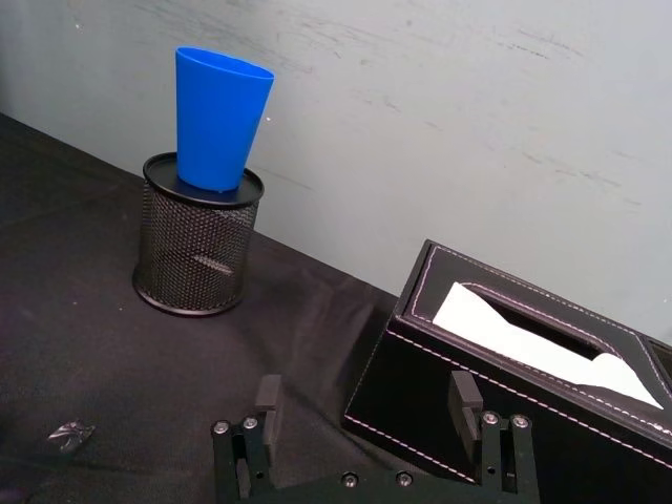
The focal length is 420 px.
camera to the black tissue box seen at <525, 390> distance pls Roughly 21.2 cm
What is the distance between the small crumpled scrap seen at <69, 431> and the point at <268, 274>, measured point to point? Roughly 20.7 cm
